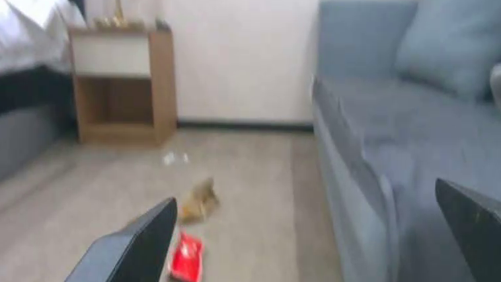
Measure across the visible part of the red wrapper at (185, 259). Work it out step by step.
Physical size ~ 7.2 cm
Opposite edges: (173, 256), (201, 263)
Size in the image = sqrt((201 - 173)**2 + (263 - 256)**2) = 29 px
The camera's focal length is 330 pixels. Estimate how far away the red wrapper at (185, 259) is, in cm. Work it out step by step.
Distance from the camera = focal length * physical size / size in the image = 330 * 7.2 / 29 = 81.9 cm
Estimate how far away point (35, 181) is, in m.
1.275
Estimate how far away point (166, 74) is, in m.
1.780
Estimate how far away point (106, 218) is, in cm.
105.9
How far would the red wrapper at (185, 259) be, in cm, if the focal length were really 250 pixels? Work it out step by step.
Distance from the camera = focal length * physical size / size in the image = 250 * 7.2 / 29 = 62.1 cm
